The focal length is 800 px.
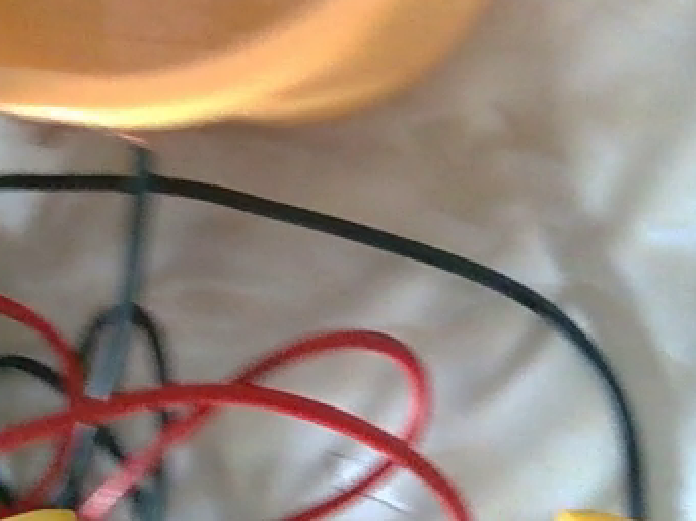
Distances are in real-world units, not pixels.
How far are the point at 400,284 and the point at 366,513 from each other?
1.72 inches

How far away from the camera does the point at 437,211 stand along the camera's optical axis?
0.489 ft

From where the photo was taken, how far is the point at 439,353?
14.8 cm

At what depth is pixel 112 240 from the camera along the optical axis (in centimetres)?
16.7

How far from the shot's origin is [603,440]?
0.140m

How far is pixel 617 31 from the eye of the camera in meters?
0.141

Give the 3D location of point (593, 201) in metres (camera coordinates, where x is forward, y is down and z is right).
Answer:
(0.142, -0.010, 0.043)

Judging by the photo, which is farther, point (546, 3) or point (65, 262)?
point (65, 262)

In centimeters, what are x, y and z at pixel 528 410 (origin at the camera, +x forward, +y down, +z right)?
(14.4, 2.7, 3.2)

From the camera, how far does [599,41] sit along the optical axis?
5.60 inches

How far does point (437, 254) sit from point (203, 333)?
0.050m

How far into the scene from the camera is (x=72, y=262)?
0.170 m

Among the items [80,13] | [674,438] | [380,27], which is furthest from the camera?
[80,13]

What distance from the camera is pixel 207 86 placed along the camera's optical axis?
0.295ft

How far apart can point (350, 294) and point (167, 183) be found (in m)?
0.045

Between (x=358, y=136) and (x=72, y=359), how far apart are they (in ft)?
0.250

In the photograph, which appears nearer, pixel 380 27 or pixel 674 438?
pixel 380 27

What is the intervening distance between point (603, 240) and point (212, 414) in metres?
0.082

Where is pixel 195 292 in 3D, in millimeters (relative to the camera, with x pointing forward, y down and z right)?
(162, 7, -31)

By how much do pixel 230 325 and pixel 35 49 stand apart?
0.074 meters

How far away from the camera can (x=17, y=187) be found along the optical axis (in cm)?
17.4

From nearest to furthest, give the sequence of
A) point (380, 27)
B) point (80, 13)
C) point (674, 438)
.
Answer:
point (380, 27), point (674, 438), point (80, 13)

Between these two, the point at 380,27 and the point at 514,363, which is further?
the point at 514,363
